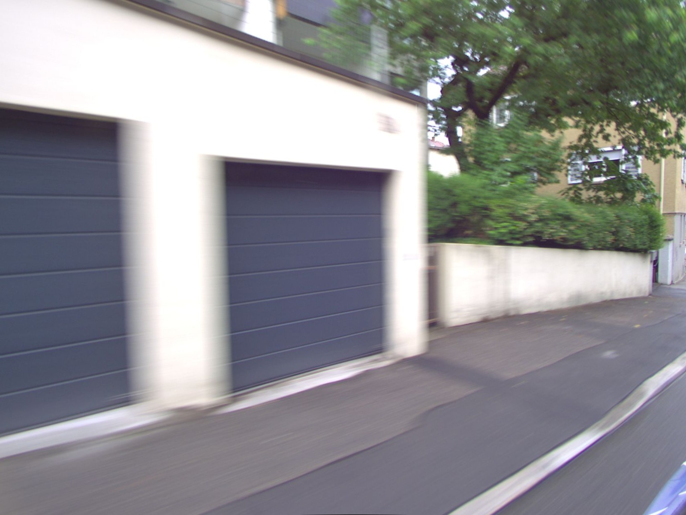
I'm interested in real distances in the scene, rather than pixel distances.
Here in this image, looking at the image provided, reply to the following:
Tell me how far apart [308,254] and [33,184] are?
2.49 metres

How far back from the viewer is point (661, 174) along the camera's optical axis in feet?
59.5

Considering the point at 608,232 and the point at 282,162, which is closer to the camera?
the point at 282,162

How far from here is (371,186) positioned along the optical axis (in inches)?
205

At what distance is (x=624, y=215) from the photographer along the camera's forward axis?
11.3 metres

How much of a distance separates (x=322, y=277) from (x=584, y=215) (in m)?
7.46

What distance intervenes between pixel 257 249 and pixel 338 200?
115cm

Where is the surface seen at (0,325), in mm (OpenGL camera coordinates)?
(-2419, -461, -3086)

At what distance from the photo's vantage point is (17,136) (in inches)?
122

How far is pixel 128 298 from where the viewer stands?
3.60m

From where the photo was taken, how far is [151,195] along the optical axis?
3.54 metres

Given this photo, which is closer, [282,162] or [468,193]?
[282,162]

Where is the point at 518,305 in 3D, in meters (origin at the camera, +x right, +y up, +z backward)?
(3.56, -0.94, -8.52)

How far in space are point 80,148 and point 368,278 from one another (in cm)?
321

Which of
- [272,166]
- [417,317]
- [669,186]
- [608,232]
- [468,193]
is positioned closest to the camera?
[272,166]

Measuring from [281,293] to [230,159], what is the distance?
1405 mm

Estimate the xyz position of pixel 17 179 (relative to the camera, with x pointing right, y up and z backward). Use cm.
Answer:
(-232, 54, -311)

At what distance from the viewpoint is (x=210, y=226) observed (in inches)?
161

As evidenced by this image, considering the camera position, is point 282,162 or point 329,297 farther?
point 329,297

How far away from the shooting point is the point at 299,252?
4.68 metres

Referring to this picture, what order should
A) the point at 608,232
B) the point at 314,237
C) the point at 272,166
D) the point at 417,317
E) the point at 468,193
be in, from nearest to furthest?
1. the point at 272,166
2. the point at 314,237
3. the point at 417,317
4. the point at 468,193
5. the point at 608,232

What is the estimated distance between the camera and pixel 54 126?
10.5 ft

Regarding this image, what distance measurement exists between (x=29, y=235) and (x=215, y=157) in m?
1.58
